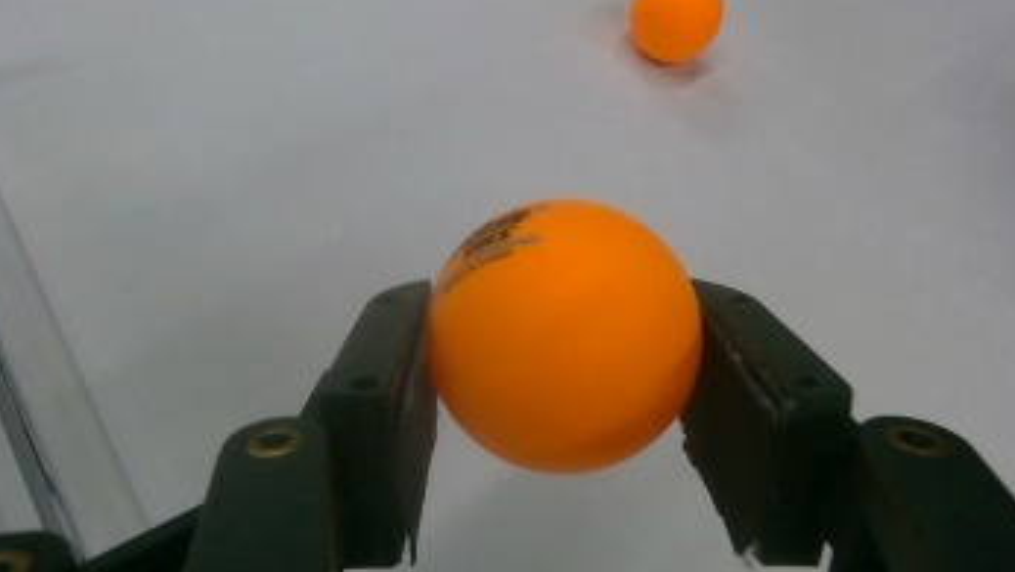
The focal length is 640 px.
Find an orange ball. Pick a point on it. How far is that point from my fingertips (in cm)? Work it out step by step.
Where the fingertips would meet: pixel (550, 335), depth ≈ 11.4 cm
Orange ball: pixel (679, 1), depth ≈ 26.5 cm
Forward = object depth − fingertip depth = 26.5 − 11.4 = 15.1 cm
Right of the fingertips ≈ 6.7 cm
Down from the fingertips ≈ -13.0 cm
Straight-line distance = √(forward² + right² + down²) = √(15.1² + 6.7² + (-13.0)²) = 21.0 cm
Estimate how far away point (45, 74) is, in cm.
22.0
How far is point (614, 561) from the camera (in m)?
0.18
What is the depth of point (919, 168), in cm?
29.1
